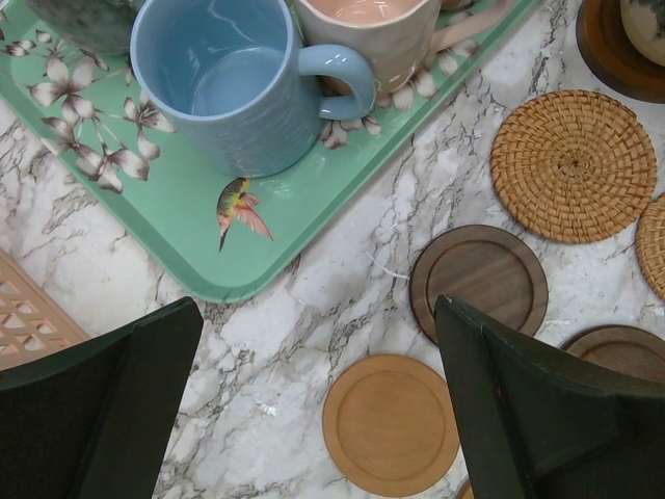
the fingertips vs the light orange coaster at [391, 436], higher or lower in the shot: higher
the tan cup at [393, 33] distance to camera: 21 cm
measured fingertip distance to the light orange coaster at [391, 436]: 16 cm
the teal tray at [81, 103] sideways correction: left: 19 cm
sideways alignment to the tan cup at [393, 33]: right: 4 cm
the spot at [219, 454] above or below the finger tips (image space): below
